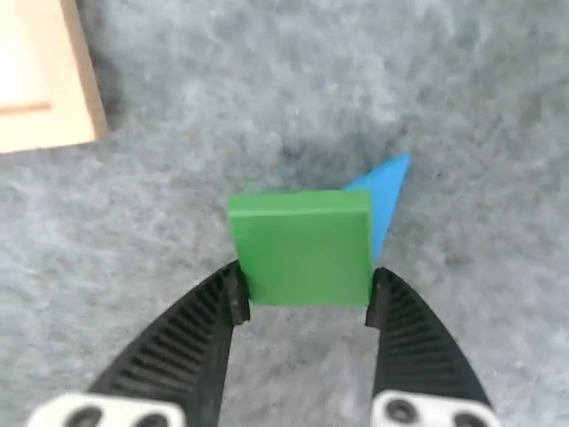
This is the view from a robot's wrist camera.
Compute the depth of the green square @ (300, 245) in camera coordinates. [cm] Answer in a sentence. Relative to the camera, the green square @ (300, 245) sits at a depth of 10.9 centimetres.
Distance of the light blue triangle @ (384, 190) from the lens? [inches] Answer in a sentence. The light blue triangle @ (384, 190) is at a depth of 4.8 inches.
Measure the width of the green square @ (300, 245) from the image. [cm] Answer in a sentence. The green square @ (300, 245) is roughly 3.6 centimetres across.
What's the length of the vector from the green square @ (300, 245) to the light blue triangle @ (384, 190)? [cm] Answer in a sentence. The direct distance between the green square @ (300, 245) and the light blue triangle @ (384, 190) works out to 3.2 centimetres.
